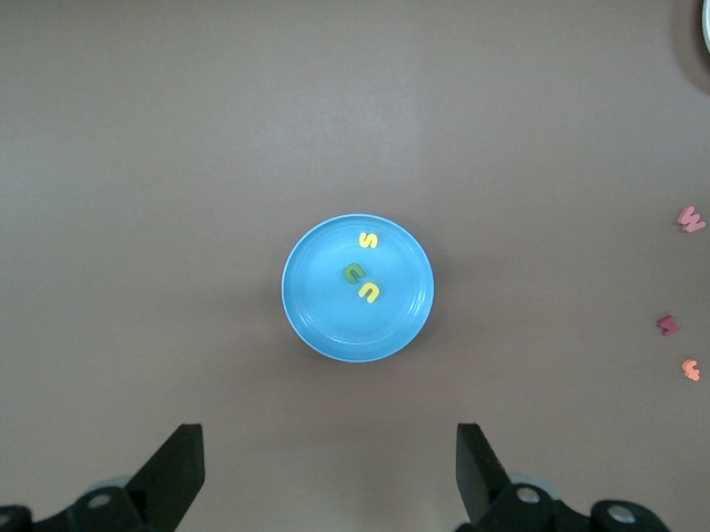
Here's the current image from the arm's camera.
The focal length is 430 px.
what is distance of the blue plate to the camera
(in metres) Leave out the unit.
0.573
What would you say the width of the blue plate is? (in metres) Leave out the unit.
0.196
